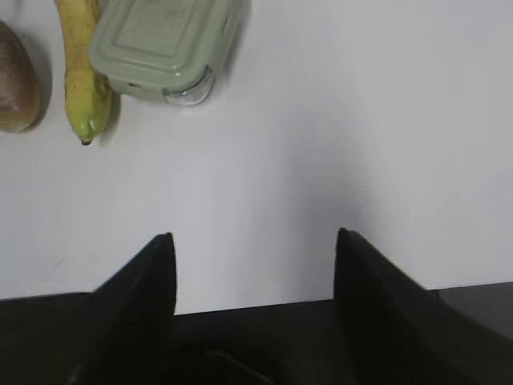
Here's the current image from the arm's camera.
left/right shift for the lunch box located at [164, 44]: Left by 65 millimetres
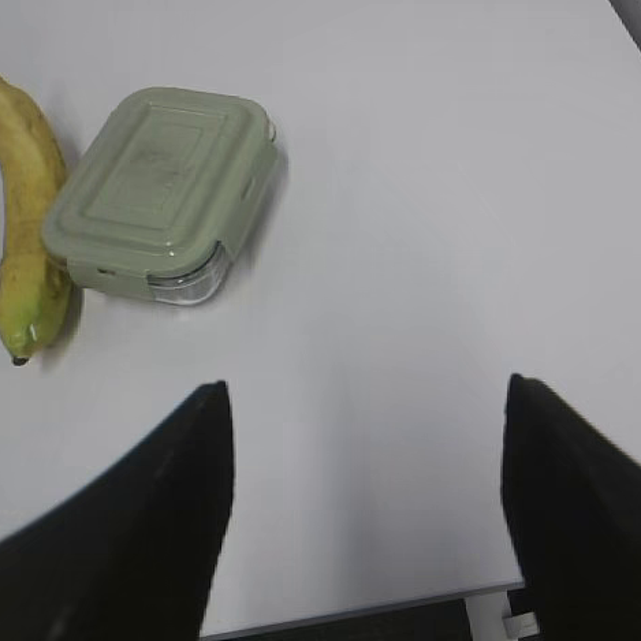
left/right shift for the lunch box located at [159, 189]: Left by 111 millimetres
